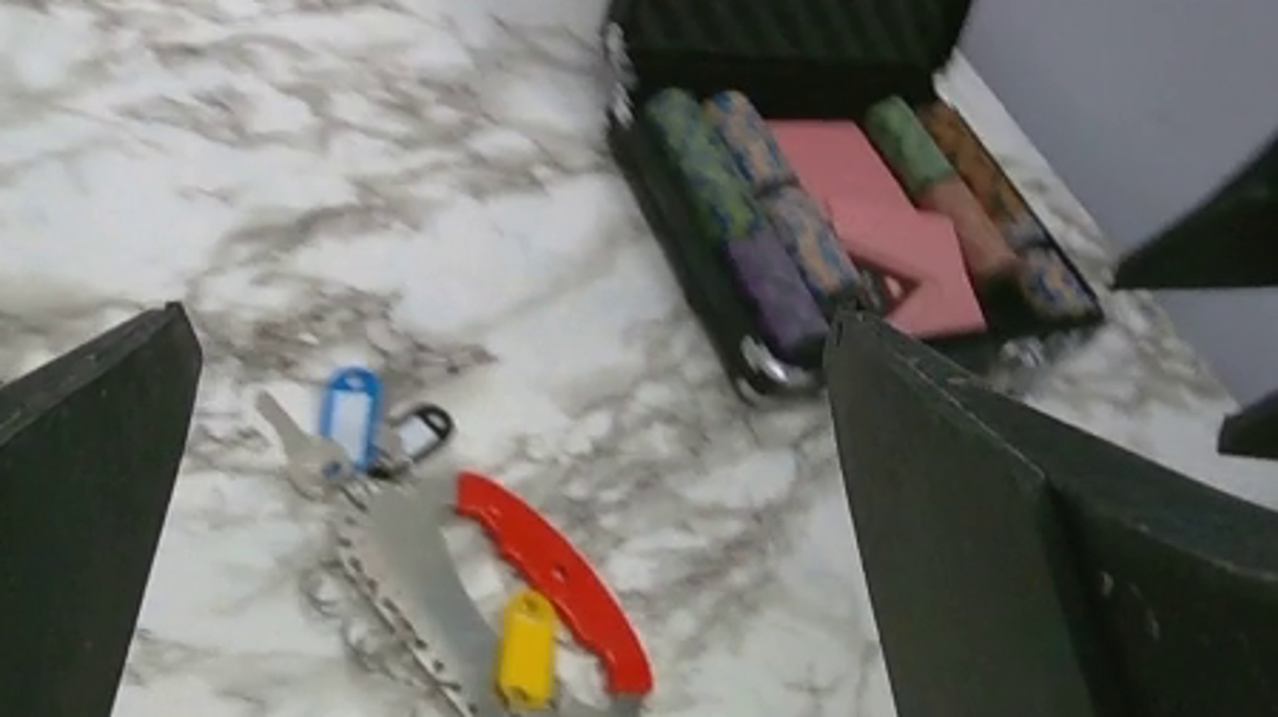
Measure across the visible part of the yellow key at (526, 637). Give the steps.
Real span: about 4.6 cm
Edge pixels: (526, 590), (526, 709)
Span in the image = 709 - 590 = 119 px
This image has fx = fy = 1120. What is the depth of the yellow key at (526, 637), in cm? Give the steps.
Distance = focal length * real span / span in the image = 1120 * 4.6 / 119 = 43.3 cm
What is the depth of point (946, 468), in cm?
10.7
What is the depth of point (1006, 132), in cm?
89.9
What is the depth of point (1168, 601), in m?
0.068
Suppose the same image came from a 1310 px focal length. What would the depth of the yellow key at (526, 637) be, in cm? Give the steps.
Distance = focal length * real span / span in the image = 1310 * 4.6 / 119 = 50.6 cm
